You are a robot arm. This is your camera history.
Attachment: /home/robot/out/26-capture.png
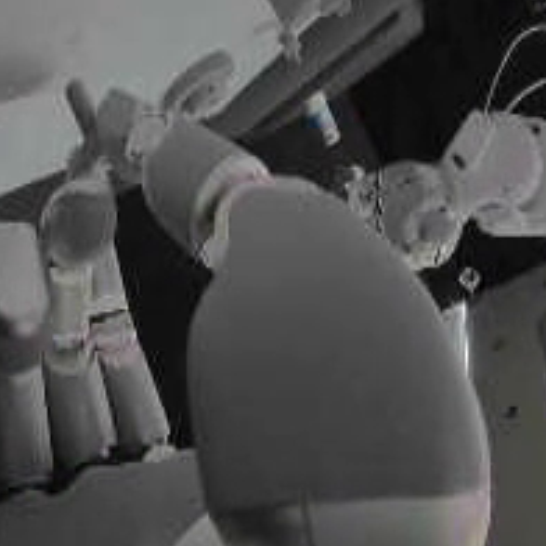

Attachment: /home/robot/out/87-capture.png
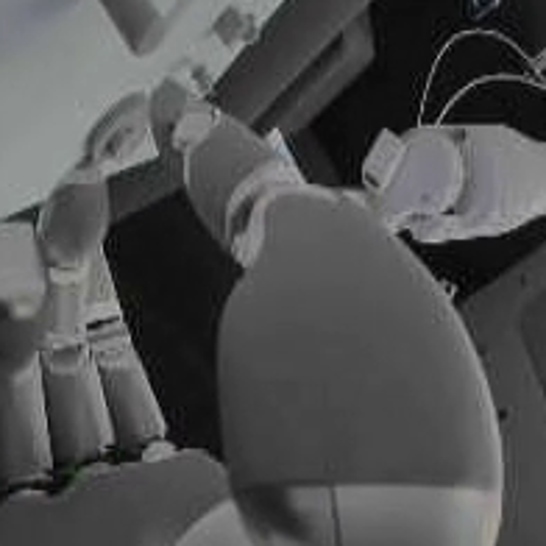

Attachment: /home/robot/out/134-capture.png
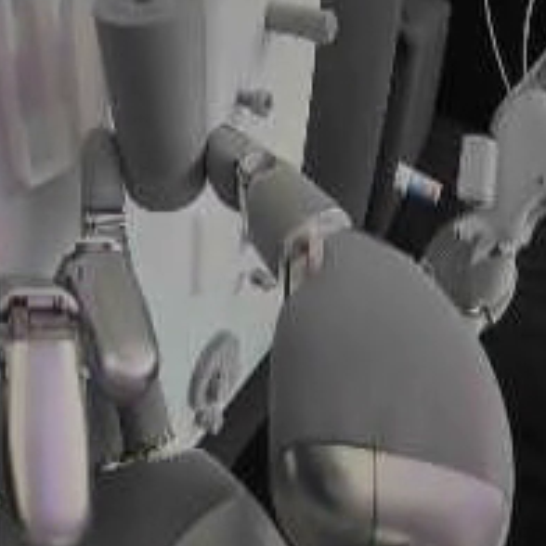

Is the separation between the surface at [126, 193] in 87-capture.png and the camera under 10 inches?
no
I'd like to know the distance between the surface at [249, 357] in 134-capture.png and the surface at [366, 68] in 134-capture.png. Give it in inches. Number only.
13.1
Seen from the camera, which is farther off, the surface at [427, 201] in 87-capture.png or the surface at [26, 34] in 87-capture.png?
surface at [427, 201] in 87-capture.png
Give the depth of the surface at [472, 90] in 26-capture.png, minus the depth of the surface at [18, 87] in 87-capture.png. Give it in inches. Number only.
101.5
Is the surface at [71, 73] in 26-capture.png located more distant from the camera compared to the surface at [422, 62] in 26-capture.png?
no
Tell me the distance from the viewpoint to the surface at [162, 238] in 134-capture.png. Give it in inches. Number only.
7.8
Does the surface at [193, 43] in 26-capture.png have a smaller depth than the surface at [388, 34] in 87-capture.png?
yes
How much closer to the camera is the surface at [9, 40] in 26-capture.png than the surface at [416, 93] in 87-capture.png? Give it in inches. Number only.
109.1
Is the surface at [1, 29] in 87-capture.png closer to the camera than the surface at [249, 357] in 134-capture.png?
yes
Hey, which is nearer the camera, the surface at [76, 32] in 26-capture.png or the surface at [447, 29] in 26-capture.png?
surface at [76, 32] in 26-capture.png
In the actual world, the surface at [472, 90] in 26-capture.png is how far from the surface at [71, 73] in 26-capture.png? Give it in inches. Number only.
129.3
